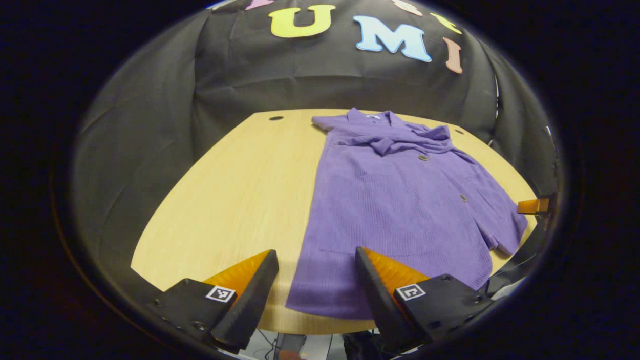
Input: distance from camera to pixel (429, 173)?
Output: around 30.1 centimeters
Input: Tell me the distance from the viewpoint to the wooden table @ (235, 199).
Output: around 25.3 centimeters
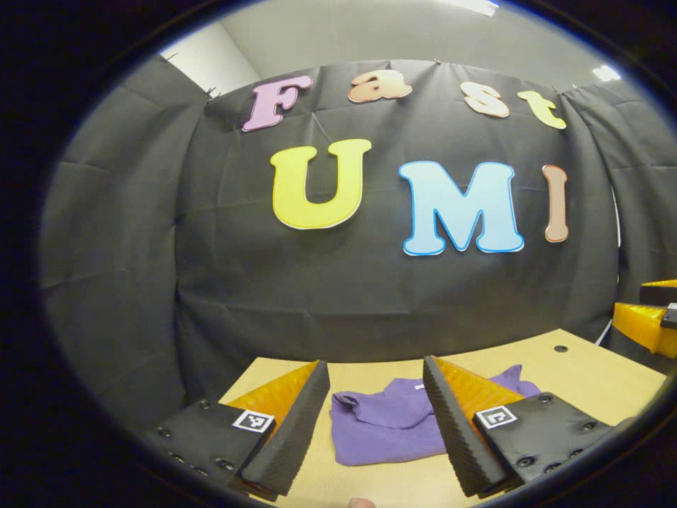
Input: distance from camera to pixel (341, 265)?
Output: around 71.3 centimeters
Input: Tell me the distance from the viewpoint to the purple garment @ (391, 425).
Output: around 36.5 centimeters
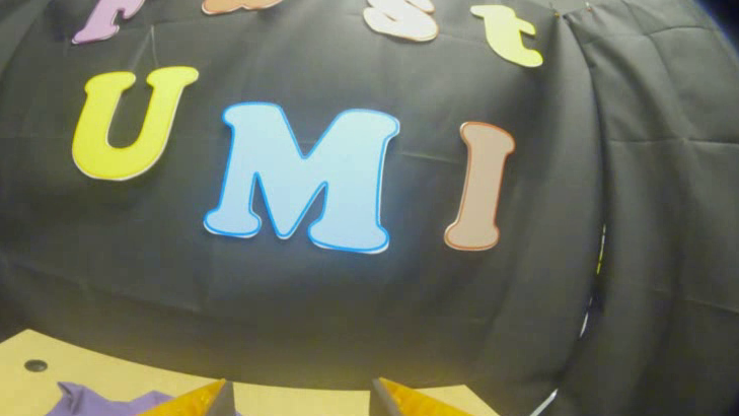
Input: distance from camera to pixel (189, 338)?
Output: around 52.6 centimeters
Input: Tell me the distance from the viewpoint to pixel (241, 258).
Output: around 56.3 centimeters
